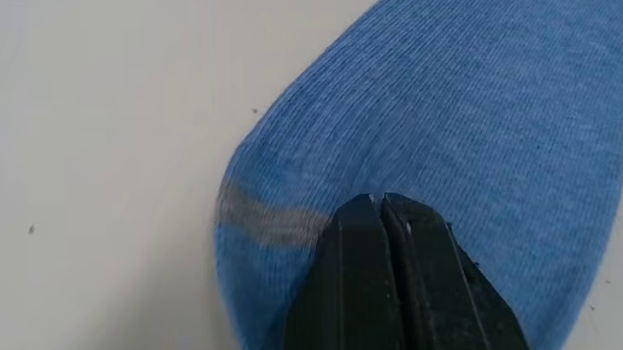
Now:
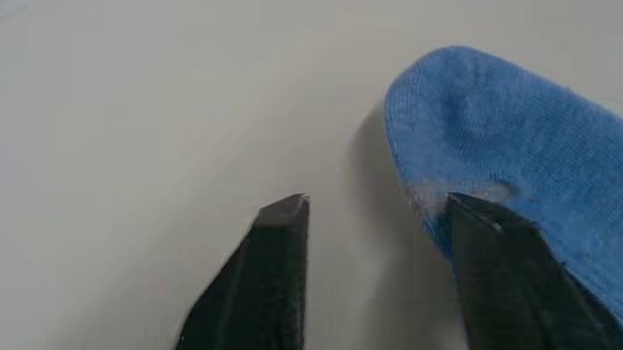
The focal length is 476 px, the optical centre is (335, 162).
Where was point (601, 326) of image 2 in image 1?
on the gripper
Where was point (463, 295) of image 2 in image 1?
on the gripper
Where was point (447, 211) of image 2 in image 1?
on the gripper
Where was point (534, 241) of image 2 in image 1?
on the gripper
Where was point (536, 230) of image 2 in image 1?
on the gripper
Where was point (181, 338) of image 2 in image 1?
on the gripper
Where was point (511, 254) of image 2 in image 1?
on the gripper
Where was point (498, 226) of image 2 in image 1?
on the gripper
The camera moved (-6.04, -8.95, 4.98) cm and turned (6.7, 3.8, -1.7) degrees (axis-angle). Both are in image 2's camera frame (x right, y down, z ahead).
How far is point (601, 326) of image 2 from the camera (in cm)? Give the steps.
In image 1: it moves with the camera, so can't triangulate
Depth by eye ≈ 6.0 cm
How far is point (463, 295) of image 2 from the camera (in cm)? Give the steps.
In image 1: it moves with the camera, so can't triangulate
Depth by eye ≈ 8.2 cm
